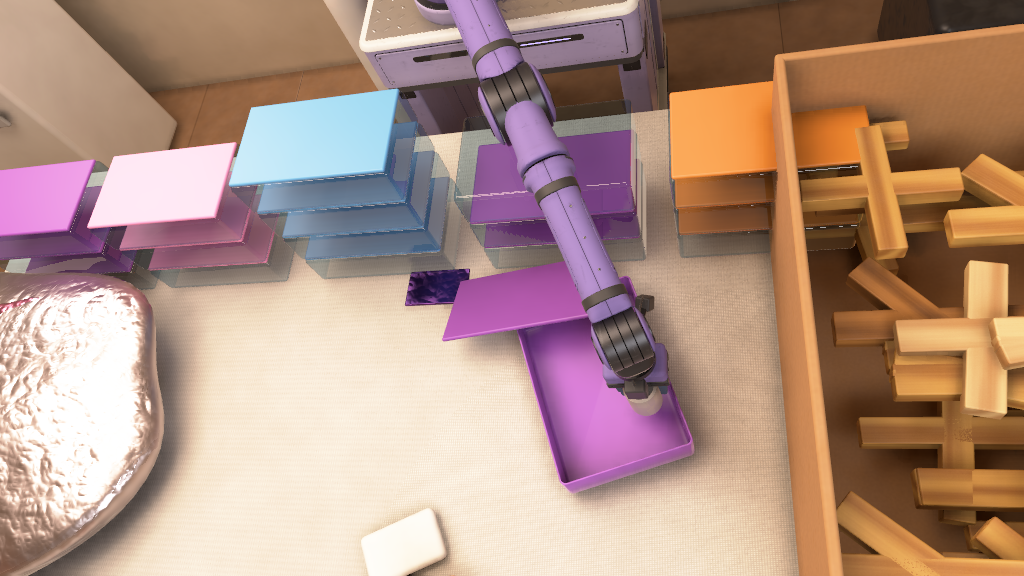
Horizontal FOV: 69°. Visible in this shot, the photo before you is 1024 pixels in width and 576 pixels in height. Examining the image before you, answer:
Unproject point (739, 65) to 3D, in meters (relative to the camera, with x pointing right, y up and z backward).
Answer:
(0.746, 0.729, -2.445)

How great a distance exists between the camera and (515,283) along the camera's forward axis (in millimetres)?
1404

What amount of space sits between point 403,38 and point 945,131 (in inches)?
39.27

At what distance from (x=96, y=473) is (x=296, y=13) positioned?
1917mm

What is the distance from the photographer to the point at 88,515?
1333 millimetres

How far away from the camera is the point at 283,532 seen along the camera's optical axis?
1.346m

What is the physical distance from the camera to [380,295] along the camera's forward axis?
59.99 inches

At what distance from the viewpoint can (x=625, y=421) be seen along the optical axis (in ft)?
4.170

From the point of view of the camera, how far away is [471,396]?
4.494 ft

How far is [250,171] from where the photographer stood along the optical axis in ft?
4.199

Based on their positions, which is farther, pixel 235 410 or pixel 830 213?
pixel 235 410

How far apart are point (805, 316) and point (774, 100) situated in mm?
384

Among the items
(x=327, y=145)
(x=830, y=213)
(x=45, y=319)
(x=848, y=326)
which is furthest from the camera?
(x=45, y=319)

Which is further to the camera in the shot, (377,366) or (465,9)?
(377,366)

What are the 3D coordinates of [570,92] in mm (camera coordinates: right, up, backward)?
(202, 676, -2581)

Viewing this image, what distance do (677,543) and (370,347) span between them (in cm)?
68.1

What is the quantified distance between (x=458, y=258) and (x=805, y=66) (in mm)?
738

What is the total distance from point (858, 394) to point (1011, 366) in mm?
270

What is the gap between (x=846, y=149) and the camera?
3.625ft

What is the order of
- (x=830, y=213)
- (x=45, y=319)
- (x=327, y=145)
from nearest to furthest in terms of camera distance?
1. (x=830, y=213)
2. (x=327, y=145)
3. (x=45, y=319)

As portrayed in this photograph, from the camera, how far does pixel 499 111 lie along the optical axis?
3.733ft

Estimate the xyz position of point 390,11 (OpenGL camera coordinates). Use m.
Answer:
(-0.254, 0.578, -1.559)

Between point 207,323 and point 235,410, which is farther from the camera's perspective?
point 207,323
